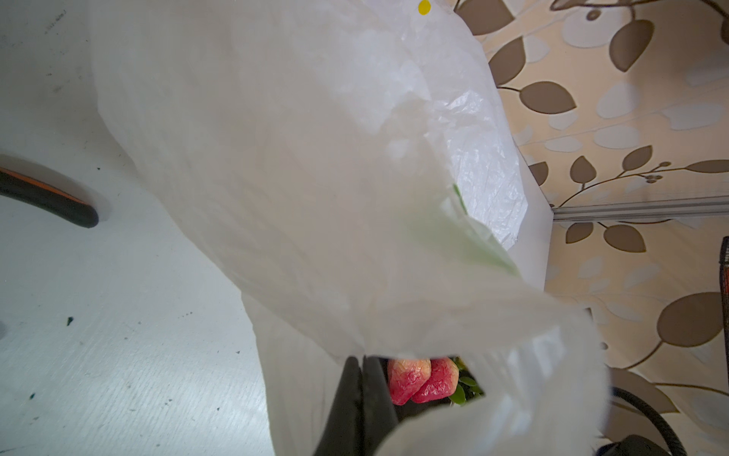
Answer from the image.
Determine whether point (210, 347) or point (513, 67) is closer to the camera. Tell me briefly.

Going with point (210, 347).

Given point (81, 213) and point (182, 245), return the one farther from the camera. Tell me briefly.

That would be point (182, 245).

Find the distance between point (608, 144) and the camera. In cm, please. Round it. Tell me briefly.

Around 58 cm.

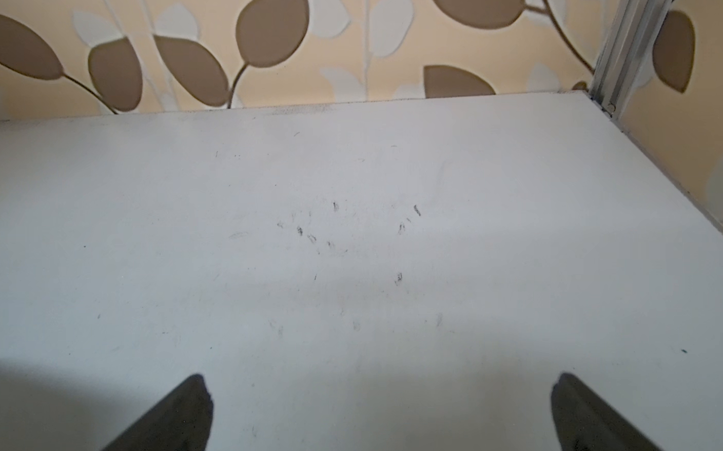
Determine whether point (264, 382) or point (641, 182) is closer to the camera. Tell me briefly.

Going with point (264, 382).

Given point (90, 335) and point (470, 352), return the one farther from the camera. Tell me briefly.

That would be point (90, 335).

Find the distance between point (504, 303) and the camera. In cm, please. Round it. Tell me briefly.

Around 22 cm.

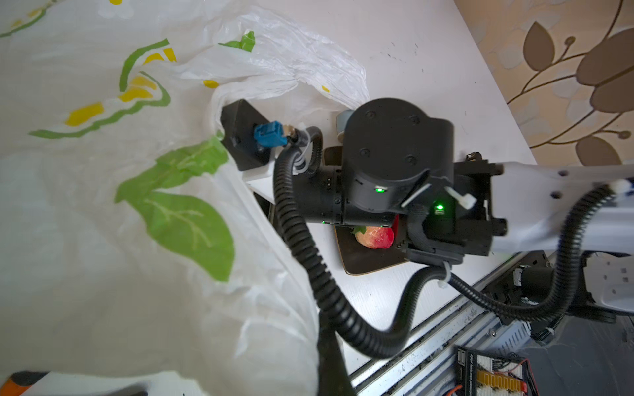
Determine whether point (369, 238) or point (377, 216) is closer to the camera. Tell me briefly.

Going with point (377, 216).

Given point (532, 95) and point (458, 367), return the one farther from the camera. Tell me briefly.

That would be point (532, 95).

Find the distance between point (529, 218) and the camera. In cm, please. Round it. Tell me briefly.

Around 16 cm.

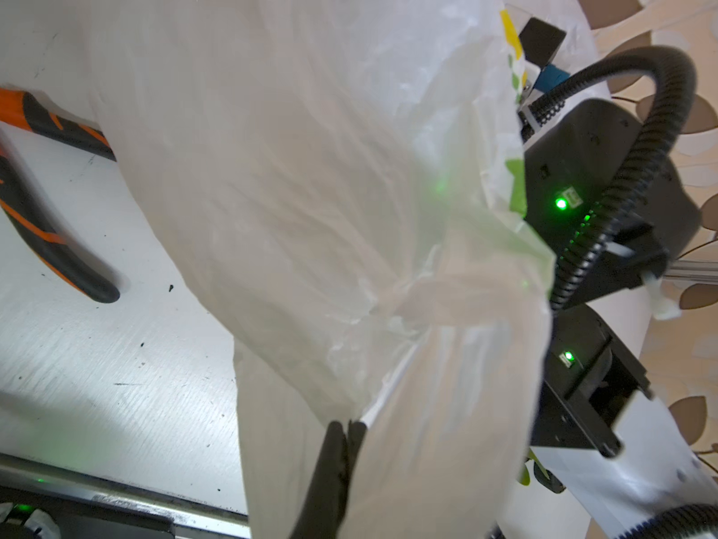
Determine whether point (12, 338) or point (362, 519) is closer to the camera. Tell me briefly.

Going with point (362, 519).

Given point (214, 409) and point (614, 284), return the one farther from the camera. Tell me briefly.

That would be point (214, 409).

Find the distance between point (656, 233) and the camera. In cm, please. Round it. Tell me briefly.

Around 11 cm.

